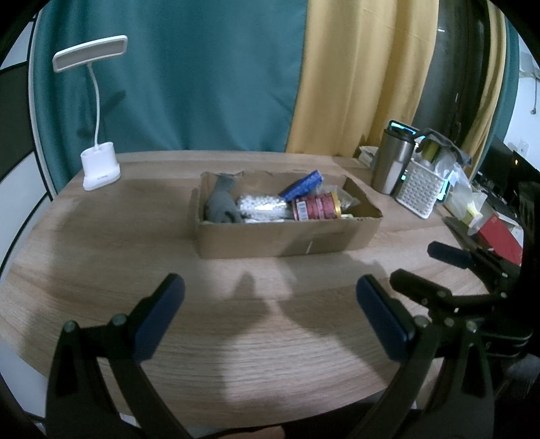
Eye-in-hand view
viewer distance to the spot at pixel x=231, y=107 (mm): 467
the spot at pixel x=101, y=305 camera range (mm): 178
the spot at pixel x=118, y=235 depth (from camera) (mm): 266
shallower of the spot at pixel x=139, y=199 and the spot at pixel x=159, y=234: spot at pixel x=159, y=234
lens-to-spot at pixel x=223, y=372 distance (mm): 160
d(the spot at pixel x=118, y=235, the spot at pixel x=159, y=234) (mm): 74
